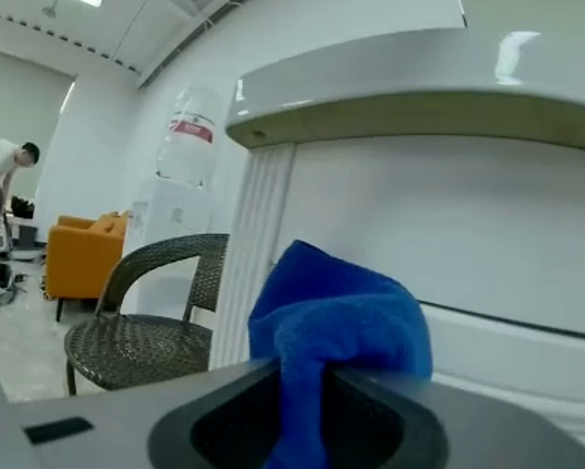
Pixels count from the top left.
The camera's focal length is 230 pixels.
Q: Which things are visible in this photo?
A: The photo shows a blue cloth in a dark gripper, a white piece of furniture, a woven chair, an orange armchair, a water dispenser and a person in the background.
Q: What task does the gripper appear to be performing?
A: Apparently wiping white furniture with a cloth
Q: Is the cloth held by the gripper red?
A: No, it is blue.
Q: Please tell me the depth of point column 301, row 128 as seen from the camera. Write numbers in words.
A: One hundred forty-four millimetres.
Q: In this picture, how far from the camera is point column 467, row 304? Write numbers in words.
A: Ninety millimetres.
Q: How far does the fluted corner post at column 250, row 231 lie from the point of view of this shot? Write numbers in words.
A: One hundred seventy-eight millimetres.
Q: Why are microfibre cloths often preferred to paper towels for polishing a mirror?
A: They leave less lint and fewer streaks.
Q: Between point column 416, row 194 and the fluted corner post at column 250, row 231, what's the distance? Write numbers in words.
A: One hundred twenty-two millimetres.
